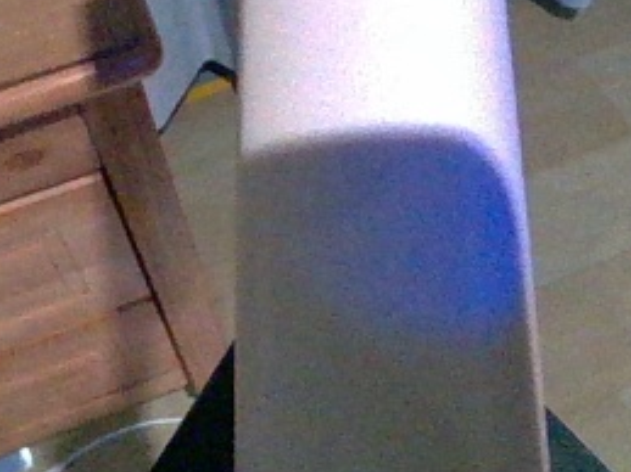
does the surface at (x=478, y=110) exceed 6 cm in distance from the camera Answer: Yes.
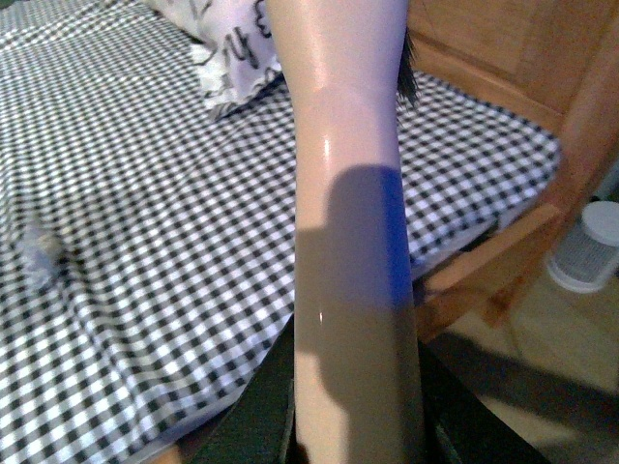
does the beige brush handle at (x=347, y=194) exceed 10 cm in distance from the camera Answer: No.
